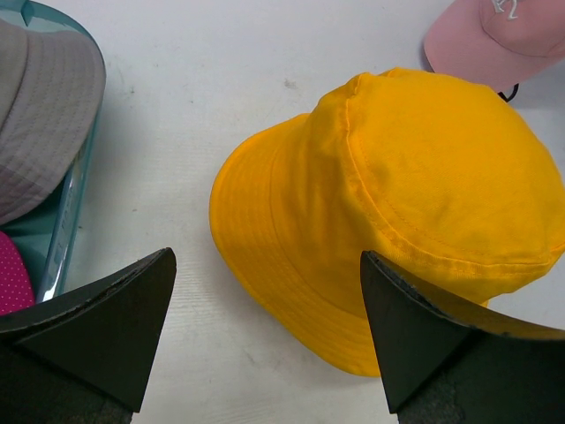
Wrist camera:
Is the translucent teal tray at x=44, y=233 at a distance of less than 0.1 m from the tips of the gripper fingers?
no
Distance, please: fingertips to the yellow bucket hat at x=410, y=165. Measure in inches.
It measures 3.1 in.
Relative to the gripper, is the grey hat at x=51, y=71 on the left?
yes
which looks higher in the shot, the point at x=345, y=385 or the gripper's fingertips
The gripper's fingertips are higher in the shot.
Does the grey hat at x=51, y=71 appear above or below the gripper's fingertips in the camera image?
The grey hat at x=51, y=71 appears above the gripper's fingertips in the camera image.
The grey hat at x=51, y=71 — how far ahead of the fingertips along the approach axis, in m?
0.156 m in the pointing direction.
